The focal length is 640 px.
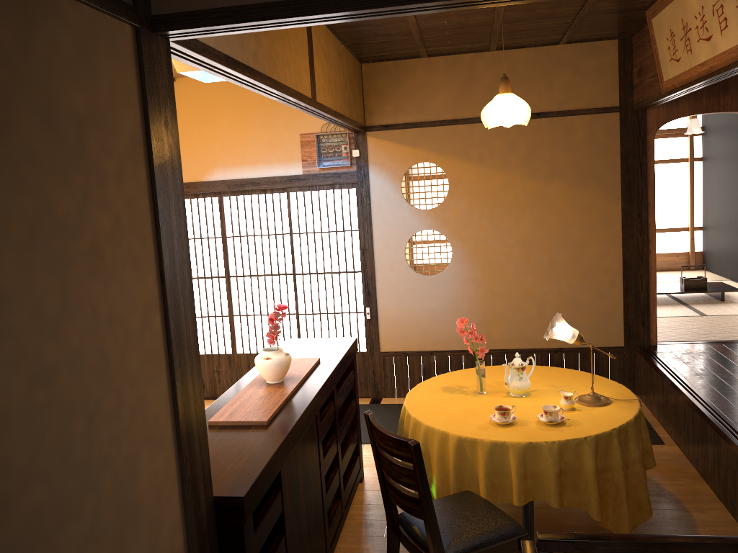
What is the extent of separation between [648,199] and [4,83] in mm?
5128

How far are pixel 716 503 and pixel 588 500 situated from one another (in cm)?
119

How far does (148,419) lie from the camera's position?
1.75m

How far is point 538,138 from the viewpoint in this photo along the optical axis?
545 cm

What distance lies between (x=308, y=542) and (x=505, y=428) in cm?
111

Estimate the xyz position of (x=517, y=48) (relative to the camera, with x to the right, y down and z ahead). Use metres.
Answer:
(1.25, -1.77, 5.38)

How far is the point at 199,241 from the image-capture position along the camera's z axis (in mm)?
8296

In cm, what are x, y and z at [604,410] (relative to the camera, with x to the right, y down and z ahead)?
(126, 81, 341)

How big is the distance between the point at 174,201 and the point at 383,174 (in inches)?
152

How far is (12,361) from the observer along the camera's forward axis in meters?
1.25

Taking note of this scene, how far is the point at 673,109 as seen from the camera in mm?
5258

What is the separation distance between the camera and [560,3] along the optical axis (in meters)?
4.10

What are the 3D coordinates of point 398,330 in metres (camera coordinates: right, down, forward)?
(0.27, 0.66, 5.84)

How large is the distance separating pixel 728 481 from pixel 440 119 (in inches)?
136

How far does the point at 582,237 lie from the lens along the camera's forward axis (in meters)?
5.49

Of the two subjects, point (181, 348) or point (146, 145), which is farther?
point (181, 348)

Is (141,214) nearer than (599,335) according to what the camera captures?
Yes

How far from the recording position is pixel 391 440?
8.51 ft

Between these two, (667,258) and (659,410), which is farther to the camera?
(667,258)

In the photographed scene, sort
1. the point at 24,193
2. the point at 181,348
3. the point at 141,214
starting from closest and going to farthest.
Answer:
the point at 24,193
the point at 141,214
the point at 181,348

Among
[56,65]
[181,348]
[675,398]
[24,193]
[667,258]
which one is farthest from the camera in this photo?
[667,258]

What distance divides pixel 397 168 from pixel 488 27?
59.1 inches

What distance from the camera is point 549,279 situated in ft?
18.3
